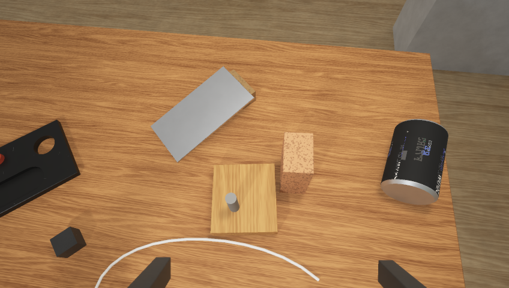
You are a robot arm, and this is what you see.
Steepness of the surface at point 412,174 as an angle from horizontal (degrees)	19 deg
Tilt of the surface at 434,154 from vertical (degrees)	71 deg
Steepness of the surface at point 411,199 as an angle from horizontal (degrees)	90 deg
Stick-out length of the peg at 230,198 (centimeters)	5.0 cm
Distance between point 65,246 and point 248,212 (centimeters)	26.3 cm
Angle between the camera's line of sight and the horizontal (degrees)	65 deg
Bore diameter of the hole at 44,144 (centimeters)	3.6 cm
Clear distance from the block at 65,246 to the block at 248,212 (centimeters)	19.0 cm
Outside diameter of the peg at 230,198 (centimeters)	1.5 cm
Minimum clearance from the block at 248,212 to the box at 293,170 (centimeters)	0.7 cm
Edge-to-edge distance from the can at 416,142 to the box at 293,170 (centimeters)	10.7 cm
